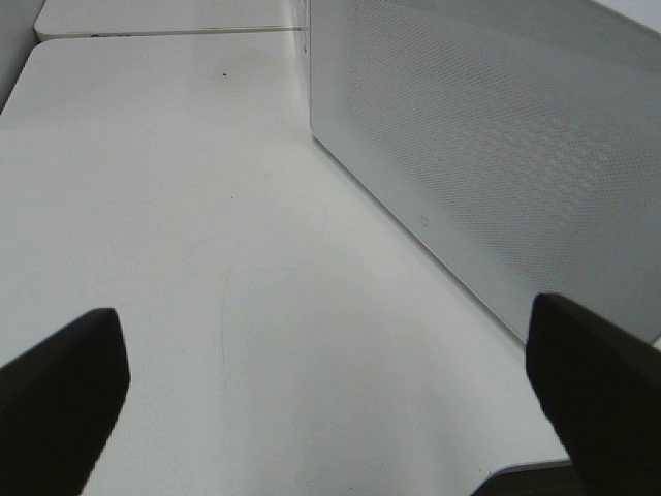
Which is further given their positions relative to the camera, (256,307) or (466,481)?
(256,307)

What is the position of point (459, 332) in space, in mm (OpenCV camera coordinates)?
(103, 84, 404)

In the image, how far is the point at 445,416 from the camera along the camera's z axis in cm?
35.9

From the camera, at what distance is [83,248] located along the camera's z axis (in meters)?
0.454

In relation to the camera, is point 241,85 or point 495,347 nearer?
point 495,347

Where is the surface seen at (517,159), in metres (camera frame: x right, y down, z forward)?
(0.118, -0.041, 0.319)

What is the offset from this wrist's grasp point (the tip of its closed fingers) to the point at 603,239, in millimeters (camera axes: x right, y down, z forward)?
(154, -24, 168)

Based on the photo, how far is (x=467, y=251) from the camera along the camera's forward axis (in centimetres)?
40.1

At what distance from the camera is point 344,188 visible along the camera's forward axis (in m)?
0.509

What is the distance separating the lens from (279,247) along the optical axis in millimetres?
458

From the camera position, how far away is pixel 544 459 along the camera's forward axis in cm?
34.2

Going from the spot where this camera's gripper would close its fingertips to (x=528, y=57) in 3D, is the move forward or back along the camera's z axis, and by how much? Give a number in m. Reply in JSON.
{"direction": "forward", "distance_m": 0.162}

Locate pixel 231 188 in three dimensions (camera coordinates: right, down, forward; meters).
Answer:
(-0.096, -0.037, 0.507)

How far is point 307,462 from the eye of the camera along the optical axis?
338 mm

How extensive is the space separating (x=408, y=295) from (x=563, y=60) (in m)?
0.222

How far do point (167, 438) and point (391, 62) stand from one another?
0.311m

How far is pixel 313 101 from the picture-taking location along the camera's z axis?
0.513 metres

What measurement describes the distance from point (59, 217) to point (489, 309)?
0.394 meters

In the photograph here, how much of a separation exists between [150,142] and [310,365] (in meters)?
0.313

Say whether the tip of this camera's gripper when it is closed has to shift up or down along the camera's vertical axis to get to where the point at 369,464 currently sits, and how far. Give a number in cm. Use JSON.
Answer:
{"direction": "down", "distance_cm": 12.5}

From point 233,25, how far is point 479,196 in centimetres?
50.4

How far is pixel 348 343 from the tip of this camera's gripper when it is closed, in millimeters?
282

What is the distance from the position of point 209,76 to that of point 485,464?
0.517 metres

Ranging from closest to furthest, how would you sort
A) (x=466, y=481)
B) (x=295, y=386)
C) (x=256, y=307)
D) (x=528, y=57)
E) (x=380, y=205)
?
(x=528, y=57) < (x=466, y=481) < (x=295, y=386) < (x=256, y=307) < (x=380, y=205)

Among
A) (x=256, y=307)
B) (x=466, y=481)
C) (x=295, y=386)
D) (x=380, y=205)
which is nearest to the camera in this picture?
(x=466, y=481)

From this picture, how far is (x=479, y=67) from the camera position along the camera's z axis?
31.5 cm

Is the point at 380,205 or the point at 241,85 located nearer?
the point at 380,205
